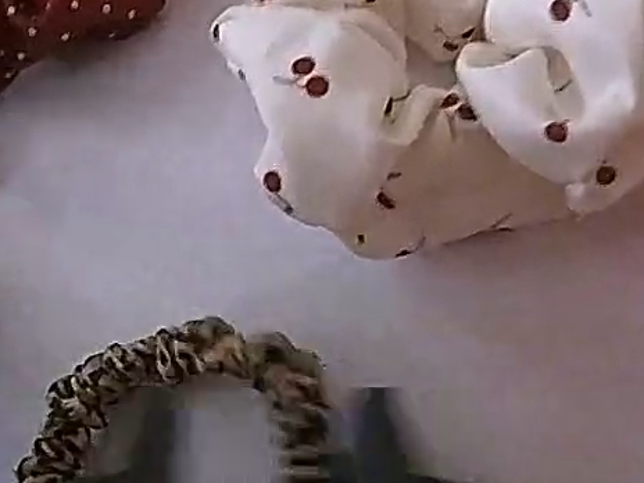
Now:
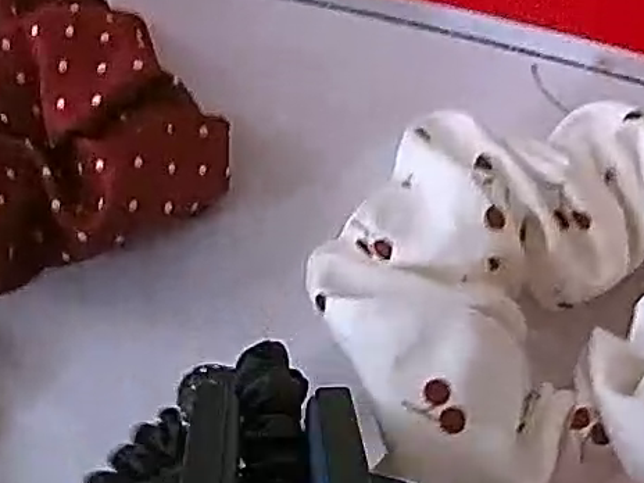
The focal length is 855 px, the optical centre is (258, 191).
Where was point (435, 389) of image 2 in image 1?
[301, 64]
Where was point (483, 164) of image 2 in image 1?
out of view
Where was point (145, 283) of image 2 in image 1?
[94, 88]
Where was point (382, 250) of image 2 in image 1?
out of view
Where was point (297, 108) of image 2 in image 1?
out of view
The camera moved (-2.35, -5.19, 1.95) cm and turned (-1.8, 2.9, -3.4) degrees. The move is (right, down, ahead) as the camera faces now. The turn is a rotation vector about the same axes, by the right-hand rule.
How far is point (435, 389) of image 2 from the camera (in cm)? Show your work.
Same point in image 1: (301, 64)
Lens distortion: too large to triangulate
Estimated depth ≈ 11.6 cm
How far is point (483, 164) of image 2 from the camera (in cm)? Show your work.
Same point in image 1: out of view, so can't triangulate
Estimated depth ≈ 13.7 cm
